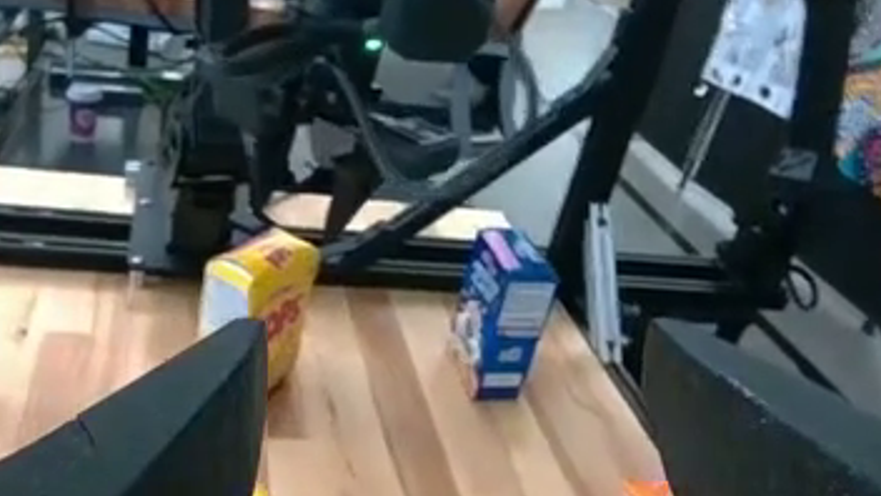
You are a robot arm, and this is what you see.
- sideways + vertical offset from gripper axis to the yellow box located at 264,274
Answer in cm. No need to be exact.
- 10 cm to the left; 17 cm down
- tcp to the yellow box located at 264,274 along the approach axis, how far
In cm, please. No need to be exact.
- about 40 cm
